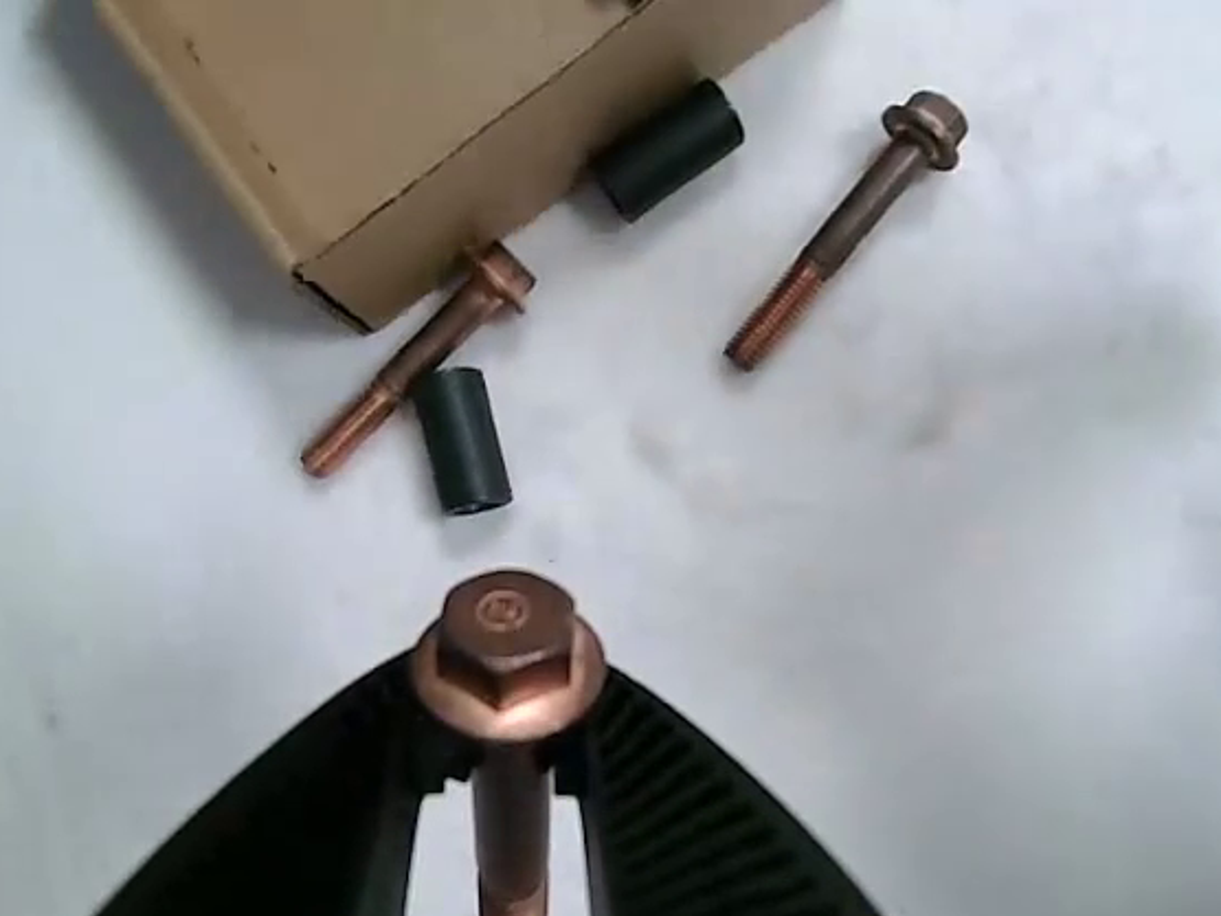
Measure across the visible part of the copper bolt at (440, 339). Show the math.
Physical size ≈ 7.4 cm
Opposite edges: (309, 471), (519, 261)
Size in the image = √((519 − 309)² + (471 − 261)²) = 297 px
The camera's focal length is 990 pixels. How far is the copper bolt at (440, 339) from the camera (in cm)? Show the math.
Distance from the camera = focal length × physical size ÷ size in the image = 990 × 7.4 ÷ 297 = 24.7 cm
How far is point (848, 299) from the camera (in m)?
0.24
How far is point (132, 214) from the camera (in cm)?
27.4
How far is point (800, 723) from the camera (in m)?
0.23
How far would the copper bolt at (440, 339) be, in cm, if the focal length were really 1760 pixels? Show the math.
Distance from the camera = focal length × physical size ÷ size in the image = 1760 × 7.4 ÷ 297 = 43.9 cm
